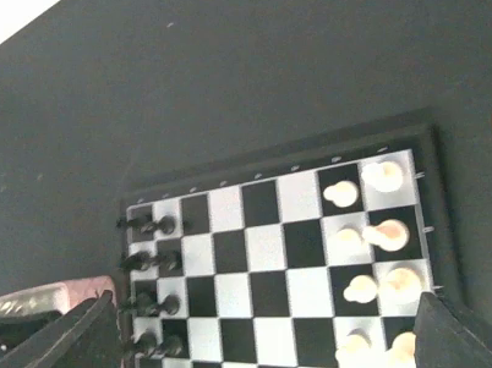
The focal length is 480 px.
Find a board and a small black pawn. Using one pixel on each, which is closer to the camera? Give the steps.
Board: at (264, 317), depth ≈ 33.2 cm
Small black pawn: at (145, 347), depth ≈ 38.3 cm
Comparison: 33.2 < 38.3
Closer: board
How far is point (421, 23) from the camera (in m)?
0.304
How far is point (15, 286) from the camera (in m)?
0.561
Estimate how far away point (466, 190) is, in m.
0.278
